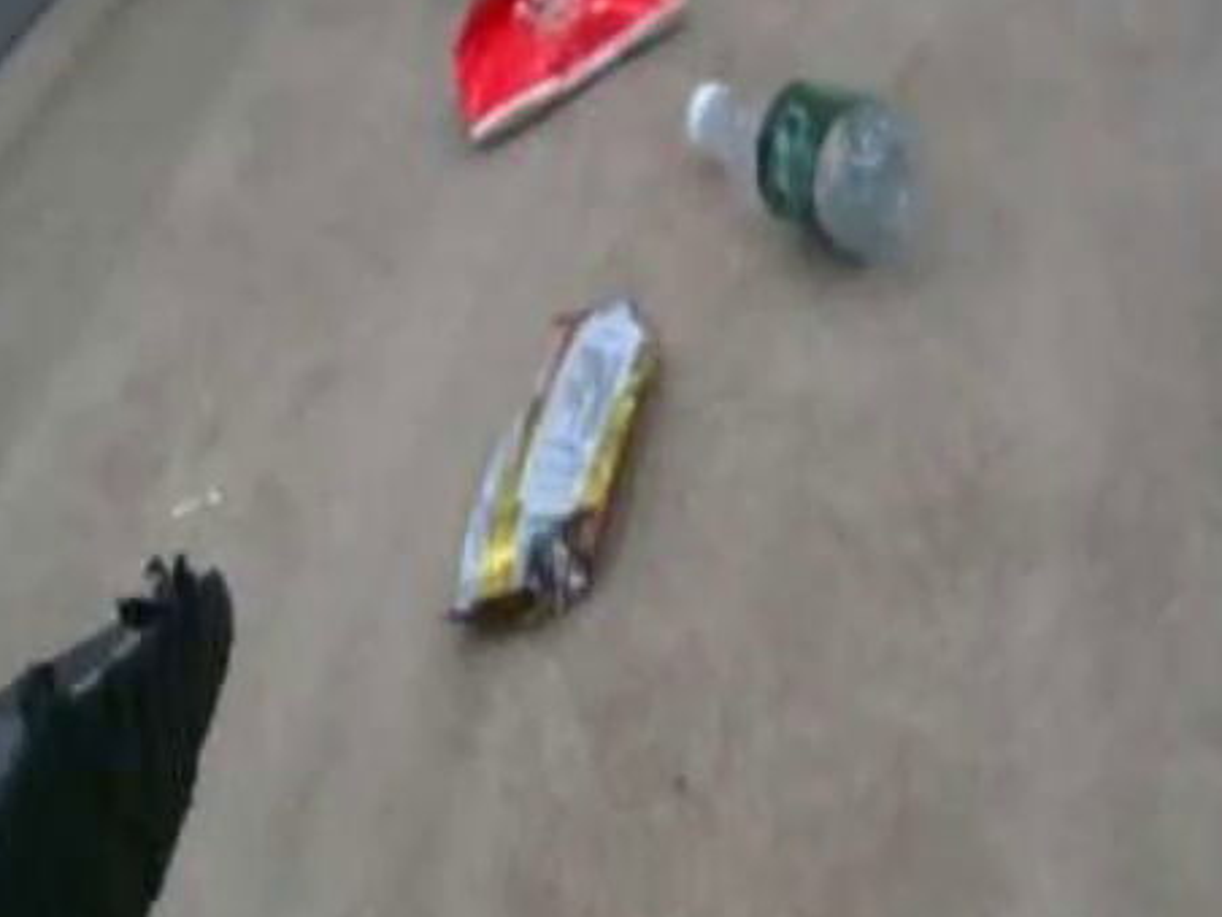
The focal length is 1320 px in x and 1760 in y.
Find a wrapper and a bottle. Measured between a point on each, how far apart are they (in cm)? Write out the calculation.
Wrapper: pixel (560, 463), depth ≈ 63.5 cm
Bottle: pixel (812, 155), depth ≈ 67.2 cm
Gap in the image plane ≈ 17.5 cm
Depth gap = 67.2 - 63.5 = 3.7 cm
Total distance = √(gap in the image plane² + depth gap²) = √(17.5² + 3.7²) = 17.9 cm
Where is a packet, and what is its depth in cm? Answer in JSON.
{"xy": [560, 17], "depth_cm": 89.7}
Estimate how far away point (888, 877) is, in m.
0.494
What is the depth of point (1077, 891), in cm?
47.1
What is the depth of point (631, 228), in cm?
78.5
